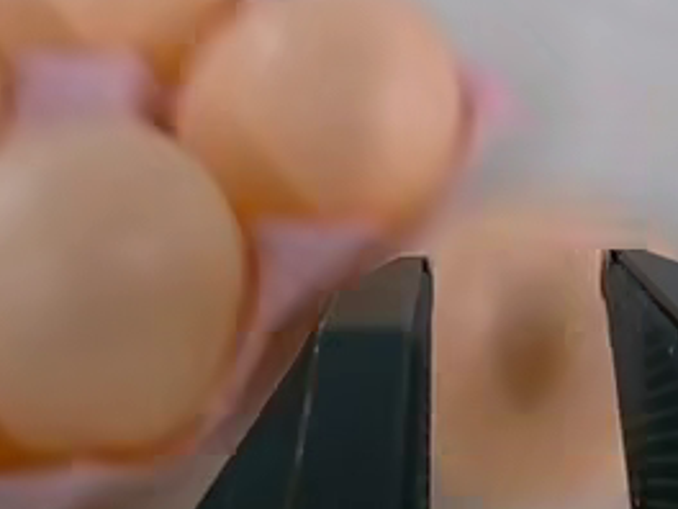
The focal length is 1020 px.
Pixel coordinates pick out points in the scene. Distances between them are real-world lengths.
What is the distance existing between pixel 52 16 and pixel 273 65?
0.112ft

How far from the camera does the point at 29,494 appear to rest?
0.113 m

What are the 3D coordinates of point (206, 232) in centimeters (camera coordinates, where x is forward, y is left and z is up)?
(11.7, 1.5, 0.3)

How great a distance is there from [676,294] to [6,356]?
0.067 meters

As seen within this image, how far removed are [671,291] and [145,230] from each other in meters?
0.058

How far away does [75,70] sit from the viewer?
146 millimetres

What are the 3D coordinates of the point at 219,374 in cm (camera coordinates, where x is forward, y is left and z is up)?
(12.1, 1.3, -1.4)

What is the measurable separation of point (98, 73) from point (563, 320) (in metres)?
0.073

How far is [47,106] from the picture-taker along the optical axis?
0.143m

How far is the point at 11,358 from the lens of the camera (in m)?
0.108

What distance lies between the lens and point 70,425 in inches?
4.38

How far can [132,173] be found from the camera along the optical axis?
0.115 meters

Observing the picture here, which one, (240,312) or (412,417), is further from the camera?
(240,312)

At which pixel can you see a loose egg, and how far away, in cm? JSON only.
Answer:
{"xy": [525, 335], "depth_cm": 12.3}

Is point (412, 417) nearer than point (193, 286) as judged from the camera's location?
Yes

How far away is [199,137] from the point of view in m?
0.136

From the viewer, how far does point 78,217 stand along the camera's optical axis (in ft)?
0.364
